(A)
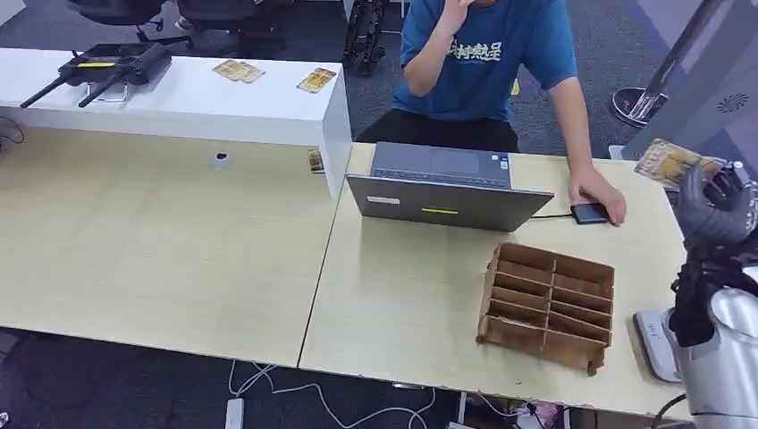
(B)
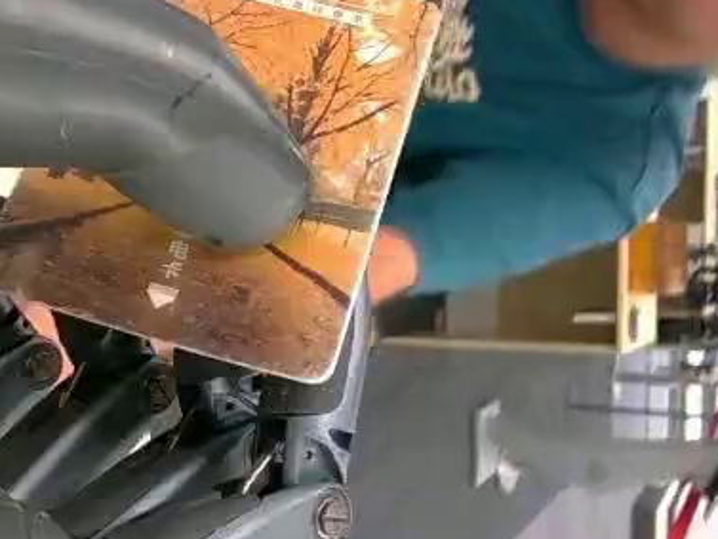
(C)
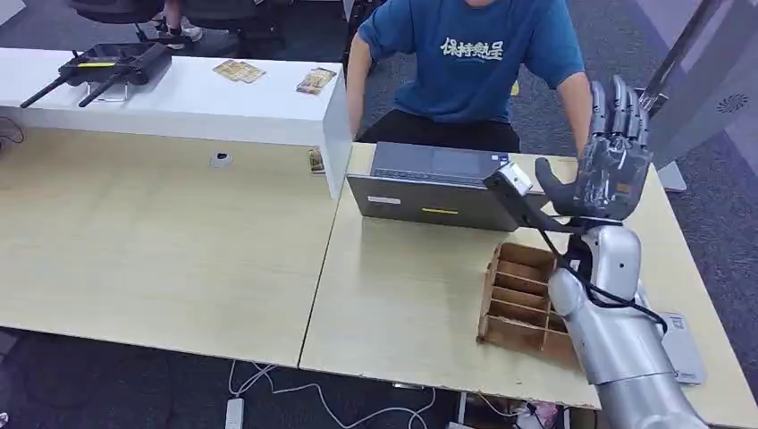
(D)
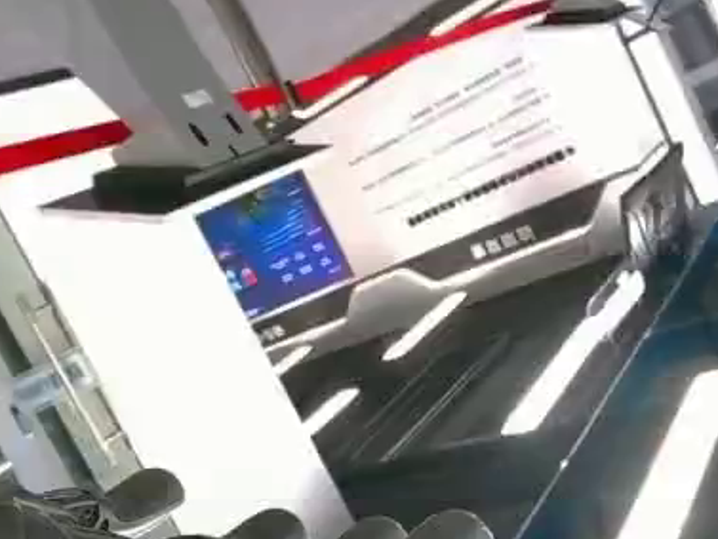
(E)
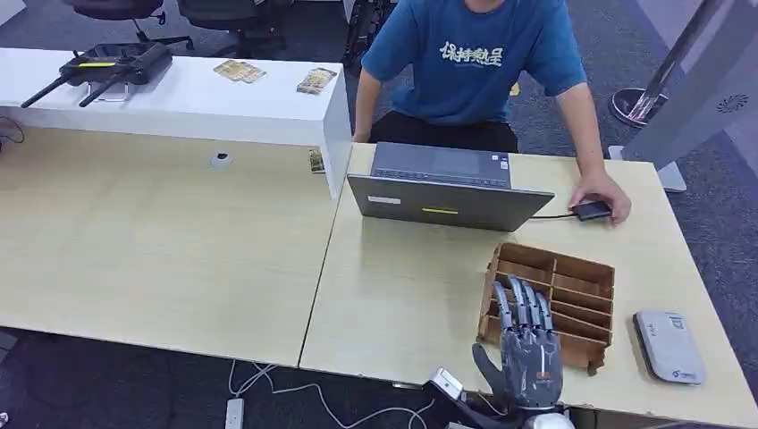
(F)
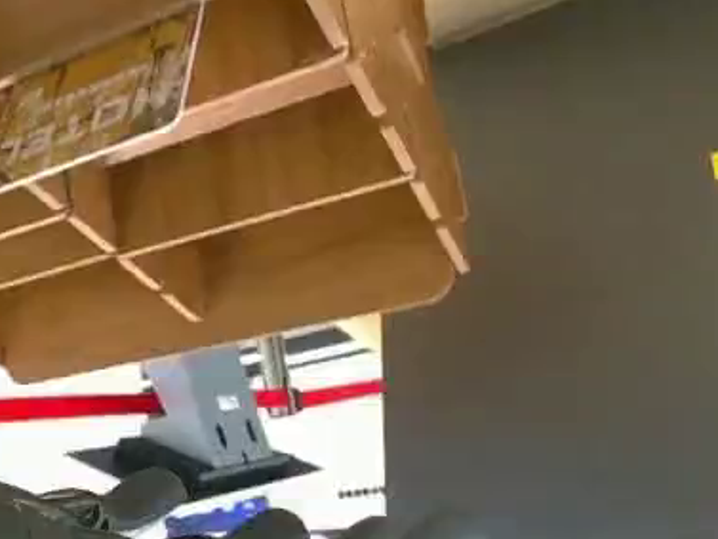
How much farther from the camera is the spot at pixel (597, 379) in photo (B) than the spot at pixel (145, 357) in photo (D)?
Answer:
6.7 feet.
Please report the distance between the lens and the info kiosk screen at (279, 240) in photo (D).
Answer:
About 23.7 feet.
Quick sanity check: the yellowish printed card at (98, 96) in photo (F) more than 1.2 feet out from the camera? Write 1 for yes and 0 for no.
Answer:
0
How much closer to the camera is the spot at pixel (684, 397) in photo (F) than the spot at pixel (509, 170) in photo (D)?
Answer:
21.2 feet.
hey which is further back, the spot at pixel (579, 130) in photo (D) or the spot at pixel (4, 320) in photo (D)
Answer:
The spot at pixel (579, 130) in photo (D).
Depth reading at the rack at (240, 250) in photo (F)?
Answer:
About 1.0 feet.
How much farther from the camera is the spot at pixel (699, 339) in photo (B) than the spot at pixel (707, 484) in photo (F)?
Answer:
12.1 feet.
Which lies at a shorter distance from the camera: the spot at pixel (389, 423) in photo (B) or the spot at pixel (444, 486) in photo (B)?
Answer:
The spot at pixel (389, 423) in photo (B).
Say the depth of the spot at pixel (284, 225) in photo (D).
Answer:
About 23.9 feet.
